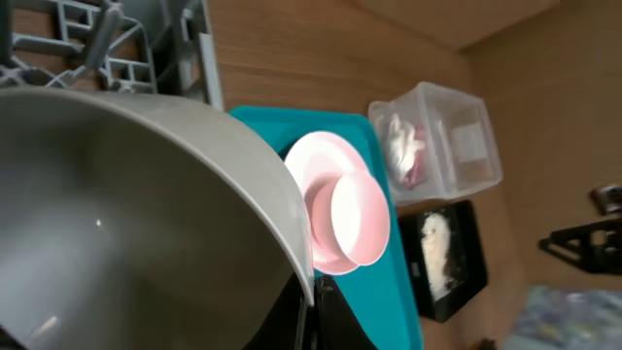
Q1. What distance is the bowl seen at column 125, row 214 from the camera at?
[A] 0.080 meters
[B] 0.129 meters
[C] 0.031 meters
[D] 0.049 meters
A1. B

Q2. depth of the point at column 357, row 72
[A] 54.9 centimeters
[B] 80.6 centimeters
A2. A

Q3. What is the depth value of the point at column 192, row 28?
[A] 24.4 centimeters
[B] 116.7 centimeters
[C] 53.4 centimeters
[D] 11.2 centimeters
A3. A

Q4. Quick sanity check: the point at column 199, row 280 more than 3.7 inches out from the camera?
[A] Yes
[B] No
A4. A

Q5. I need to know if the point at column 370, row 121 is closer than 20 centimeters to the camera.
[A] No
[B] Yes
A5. A

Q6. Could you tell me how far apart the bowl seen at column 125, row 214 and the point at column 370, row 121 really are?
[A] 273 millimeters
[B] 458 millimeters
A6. B

